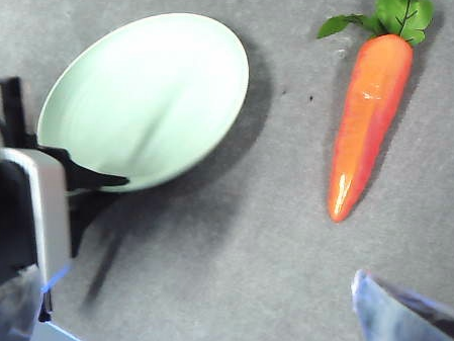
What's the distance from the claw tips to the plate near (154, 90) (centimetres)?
32.7
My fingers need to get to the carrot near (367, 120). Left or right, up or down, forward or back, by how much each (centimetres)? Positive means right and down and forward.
[11.7, -0.5, 20.1]
